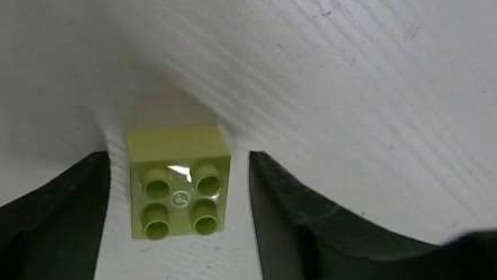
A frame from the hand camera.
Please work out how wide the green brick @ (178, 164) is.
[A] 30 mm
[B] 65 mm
[A]
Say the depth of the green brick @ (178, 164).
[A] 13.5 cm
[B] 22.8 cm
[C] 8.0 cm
[A]
